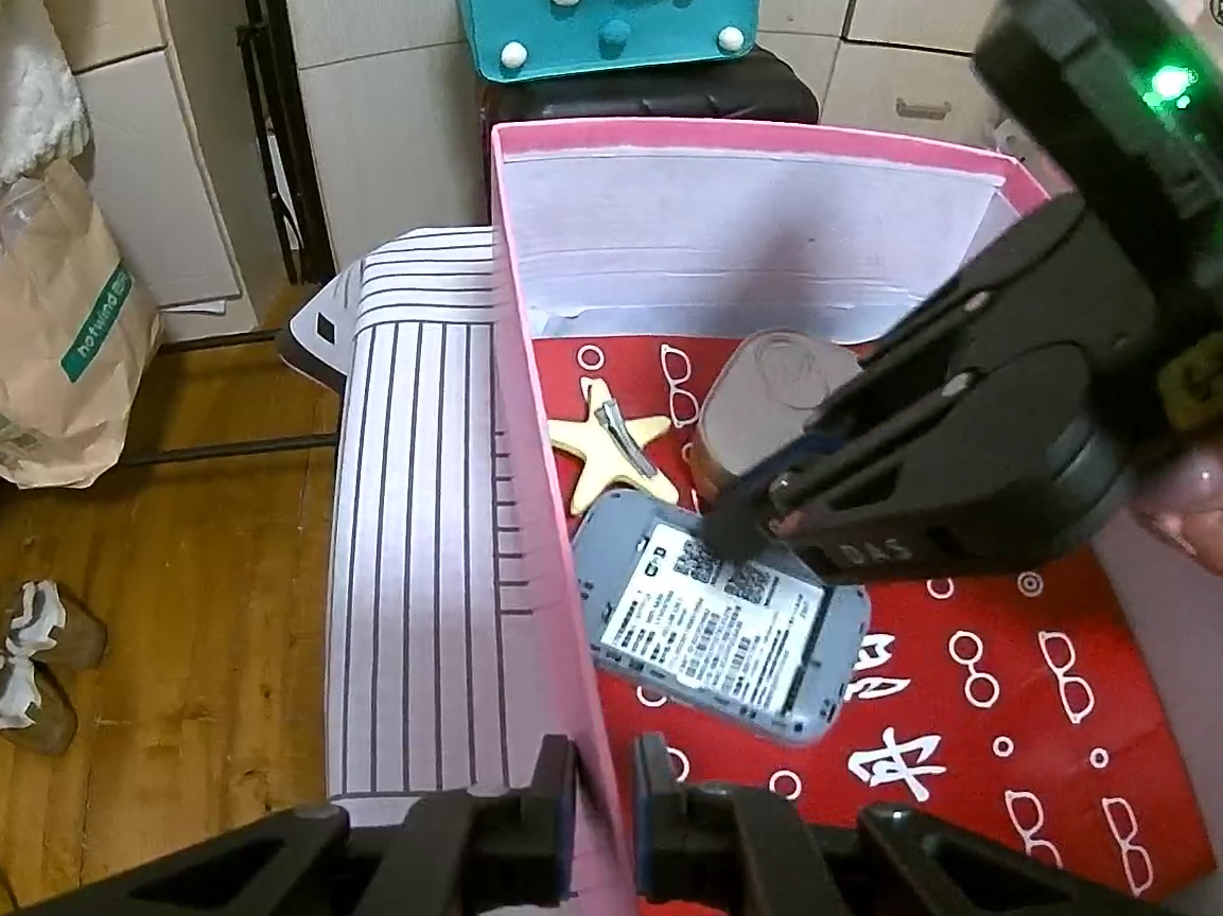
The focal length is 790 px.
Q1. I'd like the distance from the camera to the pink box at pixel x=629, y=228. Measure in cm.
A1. 27.2 centimeters

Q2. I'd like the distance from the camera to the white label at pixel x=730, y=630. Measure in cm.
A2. 24.5 centimeters

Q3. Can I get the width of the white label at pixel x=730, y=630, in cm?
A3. 6.0 centimeters

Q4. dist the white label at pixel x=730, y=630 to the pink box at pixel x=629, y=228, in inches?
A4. 5.9 inches

